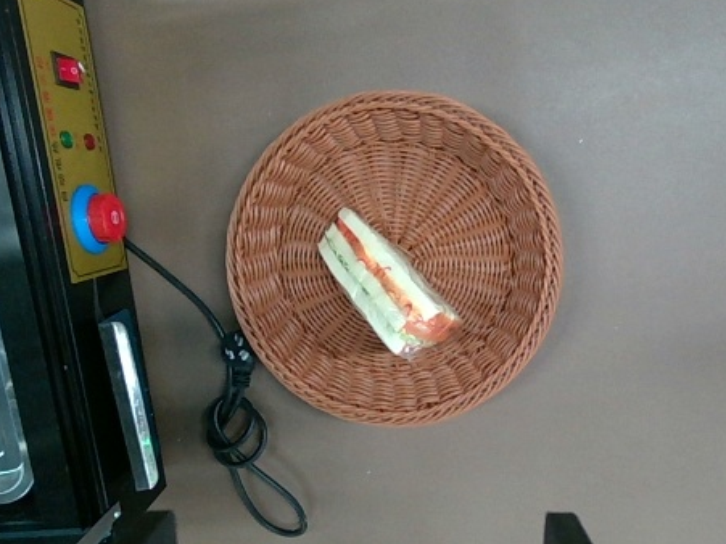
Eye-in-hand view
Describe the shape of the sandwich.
The sandwich is a long wedge with a roughly rectangular outline from above.

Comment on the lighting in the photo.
The lighting is fairly even and soft, with only faint shadows.

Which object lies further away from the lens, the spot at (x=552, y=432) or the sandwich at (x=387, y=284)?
the spot at (x=552, y=432)

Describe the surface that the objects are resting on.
A plain, flat grey surface

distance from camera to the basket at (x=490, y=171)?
21.7 inches

